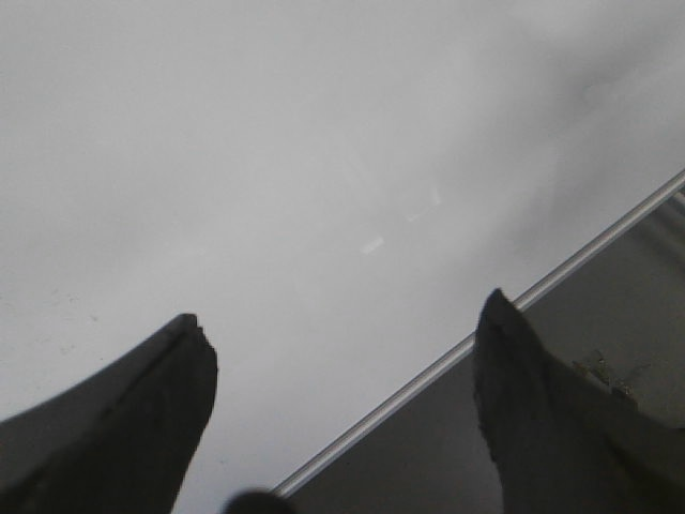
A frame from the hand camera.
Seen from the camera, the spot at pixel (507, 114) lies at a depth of 395 mm.
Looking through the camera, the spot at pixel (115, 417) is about 76 mm away.
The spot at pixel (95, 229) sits 302 mm from the camera.
